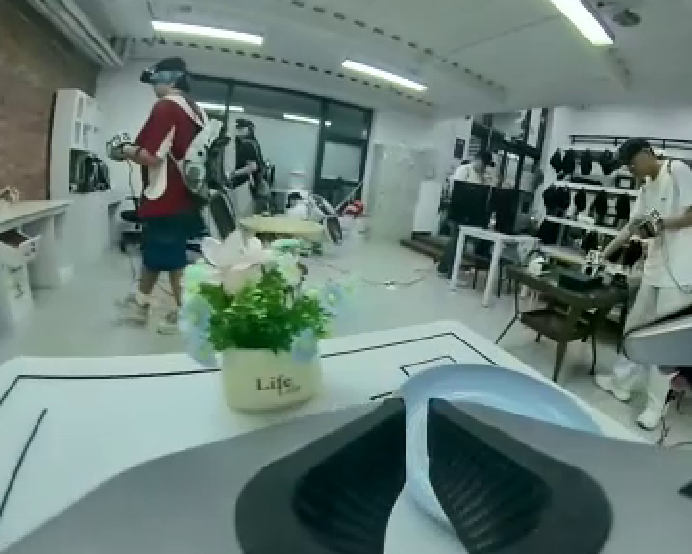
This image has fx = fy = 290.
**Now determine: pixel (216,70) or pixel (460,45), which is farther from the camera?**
Pixel (216,70)

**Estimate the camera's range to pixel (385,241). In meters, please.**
5.34 meters

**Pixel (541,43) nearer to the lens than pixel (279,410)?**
No

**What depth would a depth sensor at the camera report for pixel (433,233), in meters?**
5.49 meters

